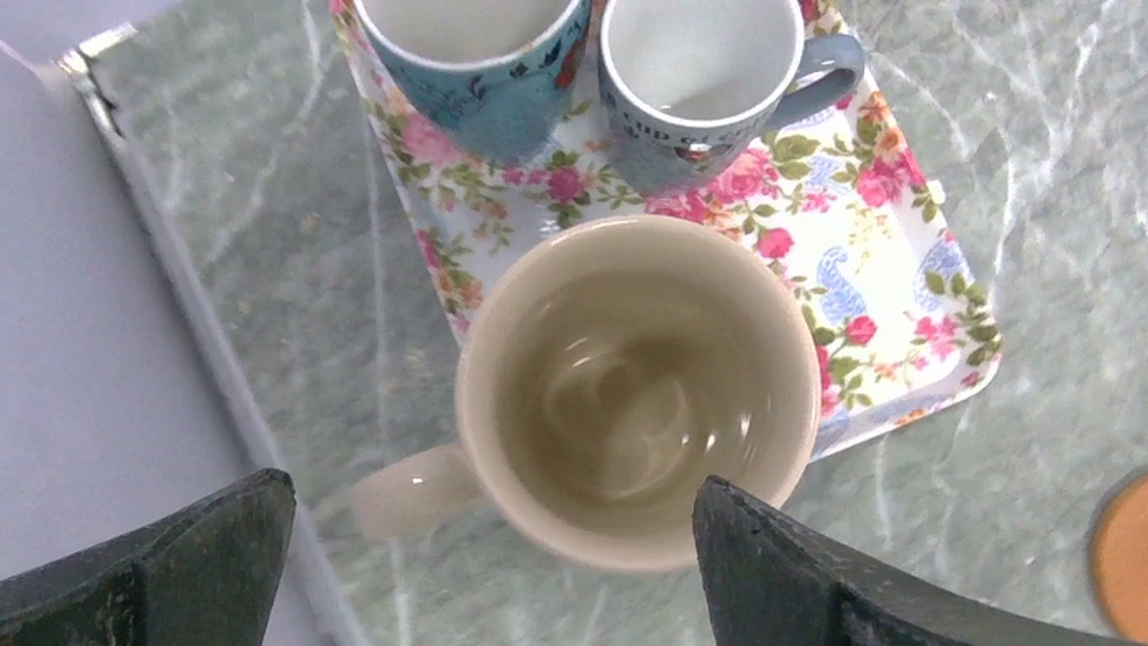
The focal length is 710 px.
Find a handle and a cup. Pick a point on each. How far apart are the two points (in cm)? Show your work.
Handle: at (835, 56), depth ≈ 25.5 cm
Cup: at (638, 368), depth ≈ 30.7 cm
Difference in the image plane ≈ 12.8 cm
Depth difference = 30.7 - 25.5 = 5.2 cm
Total distance = sqrt(difference in the image plane^2 + depth difference^2) = sqrt(12.8^2 + 5.2^2) = 13.8 cm
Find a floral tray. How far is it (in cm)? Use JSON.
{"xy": [825, 200], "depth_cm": 32.0}
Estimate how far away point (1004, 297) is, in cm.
31.3
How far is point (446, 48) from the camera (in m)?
0.260
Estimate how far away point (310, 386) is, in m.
0.335
